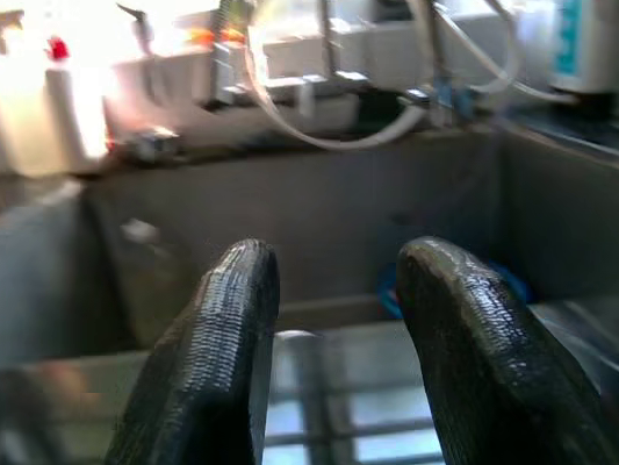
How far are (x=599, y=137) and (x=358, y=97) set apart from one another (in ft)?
0.923

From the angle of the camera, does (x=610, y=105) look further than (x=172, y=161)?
No

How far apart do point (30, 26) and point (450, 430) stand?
674 mm

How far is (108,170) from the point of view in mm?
595

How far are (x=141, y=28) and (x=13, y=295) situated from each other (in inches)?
14.72

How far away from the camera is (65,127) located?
1.838ft

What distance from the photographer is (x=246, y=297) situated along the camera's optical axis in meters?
0.072

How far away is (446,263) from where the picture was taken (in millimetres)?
81

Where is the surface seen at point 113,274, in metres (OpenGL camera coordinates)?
(-0.259, -0.055, -0.604)

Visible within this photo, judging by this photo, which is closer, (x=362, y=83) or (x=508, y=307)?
(x=508, y=307)

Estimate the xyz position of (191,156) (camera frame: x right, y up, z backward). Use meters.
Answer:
(-0.157, 0.101, -0.604)

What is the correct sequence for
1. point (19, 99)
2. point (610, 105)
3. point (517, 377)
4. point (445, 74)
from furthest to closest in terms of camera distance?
point (19, 99)
point (610, 105)
point (445, 74)
point (517, 377)

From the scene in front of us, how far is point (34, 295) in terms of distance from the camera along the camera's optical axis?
0.450m

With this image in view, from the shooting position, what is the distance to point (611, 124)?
46.3 centimetres

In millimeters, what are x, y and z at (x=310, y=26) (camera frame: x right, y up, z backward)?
(1, 260, -573)

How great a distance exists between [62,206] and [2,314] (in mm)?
154

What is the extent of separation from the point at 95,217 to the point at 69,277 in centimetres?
10.2

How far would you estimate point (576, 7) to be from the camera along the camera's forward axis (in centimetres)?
48.6

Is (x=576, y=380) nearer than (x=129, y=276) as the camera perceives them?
Yes

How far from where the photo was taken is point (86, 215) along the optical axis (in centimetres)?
56.7

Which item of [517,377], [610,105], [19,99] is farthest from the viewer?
[19,99]

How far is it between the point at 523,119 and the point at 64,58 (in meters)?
0.568

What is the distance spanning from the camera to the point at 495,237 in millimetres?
617
